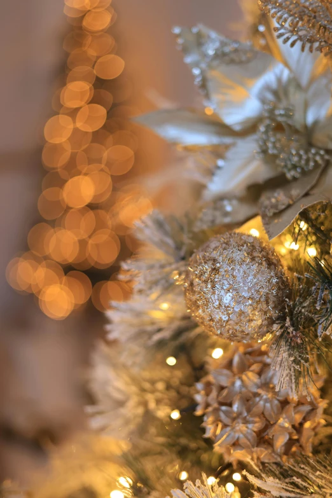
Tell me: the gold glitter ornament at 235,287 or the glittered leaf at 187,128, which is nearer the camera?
the gold glitter ornament
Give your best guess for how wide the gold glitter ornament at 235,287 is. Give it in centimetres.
7.6 centimeters
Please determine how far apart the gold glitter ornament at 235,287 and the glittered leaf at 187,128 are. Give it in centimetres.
18.0 centimeters
